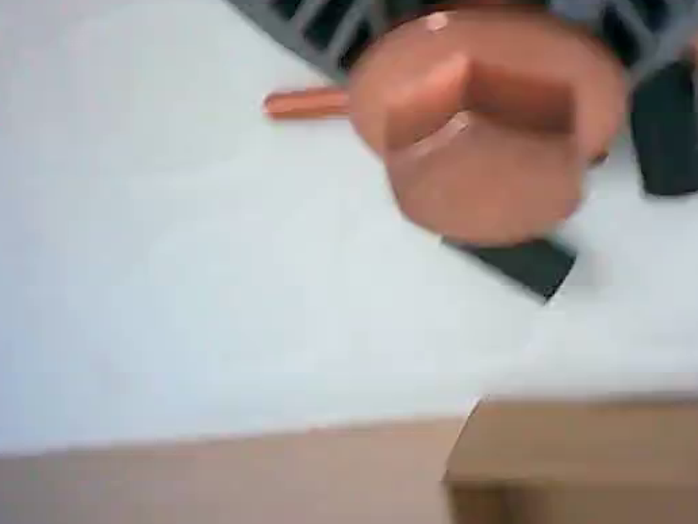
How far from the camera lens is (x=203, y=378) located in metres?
0.381

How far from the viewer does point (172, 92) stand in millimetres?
380

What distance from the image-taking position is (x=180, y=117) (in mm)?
380

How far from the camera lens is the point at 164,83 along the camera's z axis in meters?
0.380

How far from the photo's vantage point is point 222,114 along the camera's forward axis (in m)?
0.378

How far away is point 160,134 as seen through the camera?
0.381 meters

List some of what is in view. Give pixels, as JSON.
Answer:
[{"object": "bolt", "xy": [484, 136]}]
